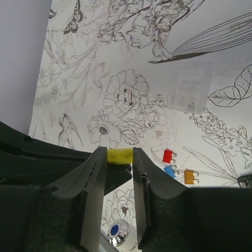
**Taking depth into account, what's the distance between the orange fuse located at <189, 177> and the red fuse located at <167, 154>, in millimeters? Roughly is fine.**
about 45 millimeters

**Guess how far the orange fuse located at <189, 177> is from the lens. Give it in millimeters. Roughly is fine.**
about 288 millimeters

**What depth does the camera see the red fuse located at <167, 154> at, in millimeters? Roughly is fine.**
about 313 millimeters

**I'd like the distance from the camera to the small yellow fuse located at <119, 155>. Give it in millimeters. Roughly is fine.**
about 151 millimeters

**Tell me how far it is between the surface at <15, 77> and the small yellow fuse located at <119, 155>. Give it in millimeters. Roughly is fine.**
about 561 millimeters

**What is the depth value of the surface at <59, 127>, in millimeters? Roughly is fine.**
about 524 millimeters

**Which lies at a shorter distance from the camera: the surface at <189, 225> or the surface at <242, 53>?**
the surface at <189, 225>

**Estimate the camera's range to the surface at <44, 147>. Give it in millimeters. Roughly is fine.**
about 157 millimeters

